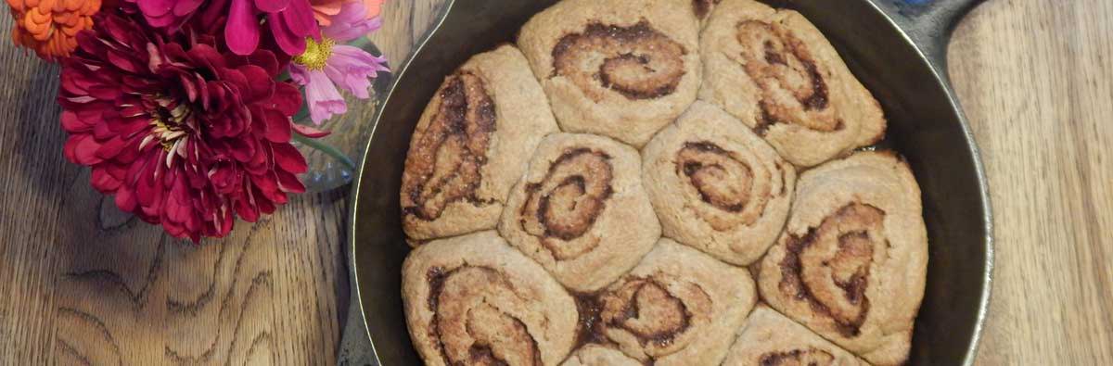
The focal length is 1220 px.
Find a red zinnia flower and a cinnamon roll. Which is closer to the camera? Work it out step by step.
Red zinnia flower: at (180, 127), depth ~ 43.9 cm
Cinnamon roll: at (472, 145), depth ~ 54.0 cm
Compare the depths: 43.9 < 54.0
Closer: red zinnia flower
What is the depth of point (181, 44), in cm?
43.2
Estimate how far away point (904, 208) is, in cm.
54.1
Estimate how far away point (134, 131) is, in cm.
43.3
